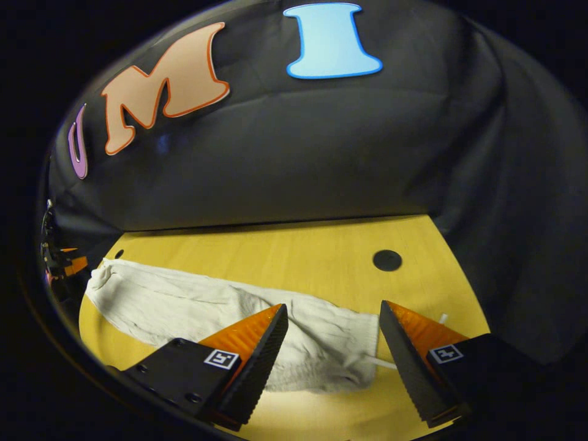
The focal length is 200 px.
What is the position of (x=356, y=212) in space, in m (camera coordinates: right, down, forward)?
(0.135, -0.021, 0.406)

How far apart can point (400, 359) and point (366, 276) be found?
0.24m

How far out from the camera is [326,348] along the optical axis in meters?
0.20

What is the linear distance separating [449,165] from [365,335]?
402mm

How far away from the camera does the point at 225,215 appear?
422 mm

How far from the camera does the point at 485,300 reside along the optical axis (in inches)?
13.09

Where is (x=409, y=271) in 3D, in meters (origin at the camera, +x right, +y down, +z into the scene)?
(0.201, 0.103, 0.291)

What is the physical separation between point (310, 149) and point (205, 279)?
0.34m

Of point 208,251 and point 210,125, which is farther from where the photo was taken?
point 208,251

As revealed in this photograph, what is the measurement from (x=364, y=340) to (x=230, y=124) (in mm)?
428

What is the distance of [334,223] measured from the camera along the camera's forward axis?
44.9 centimetres

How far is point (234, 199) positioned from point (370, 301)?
32.9cm

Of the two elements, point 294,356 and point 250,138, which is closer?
point 294,356

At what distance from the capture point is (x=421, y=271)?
11.15 inches

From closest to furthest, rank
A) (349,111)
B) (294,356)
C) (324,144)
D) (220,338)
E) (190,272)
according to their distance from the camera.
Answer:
(220,338)
(294,356)
(349,111)
(324,144)
(190,272)

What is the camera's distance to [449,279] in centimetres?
24.8

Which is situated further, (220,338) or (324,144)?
(324,144)

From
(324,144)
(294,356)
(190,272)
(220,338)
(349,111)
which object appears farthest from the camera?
(190,272)

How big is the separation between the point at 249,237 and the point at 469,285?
476mm

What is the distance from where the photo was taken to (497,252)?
0.30 meters

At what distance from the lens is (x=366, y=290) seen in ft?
0.92

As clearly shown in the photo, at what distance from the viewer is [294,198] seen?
37.9 cm

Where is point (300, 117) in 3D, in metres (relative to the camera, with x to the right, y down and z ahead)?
(0.003, -0.183, 0.269)
